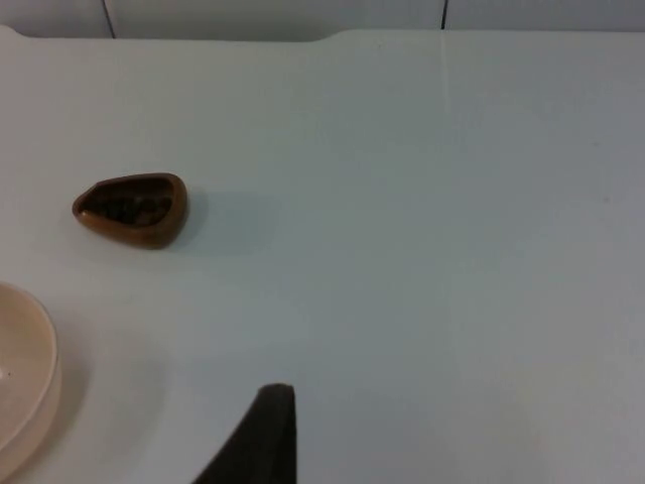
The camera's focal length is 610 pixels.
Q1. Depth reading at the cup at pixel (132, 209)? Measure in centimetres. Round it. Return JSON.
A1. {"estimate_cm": 54}

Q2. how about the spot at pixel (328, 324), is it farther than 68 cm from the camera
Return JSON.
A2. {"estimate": false}

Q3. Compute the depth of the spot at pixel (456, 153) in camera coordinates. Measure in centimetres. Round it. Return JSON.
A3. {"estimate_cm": 58}

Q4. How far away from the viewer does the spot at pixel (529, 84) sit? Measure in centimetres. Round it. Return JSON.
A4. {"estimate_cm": 65}

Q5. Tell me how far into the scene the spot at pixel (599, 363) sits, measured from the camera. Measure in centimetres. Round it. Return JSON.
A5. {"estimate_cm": 43}

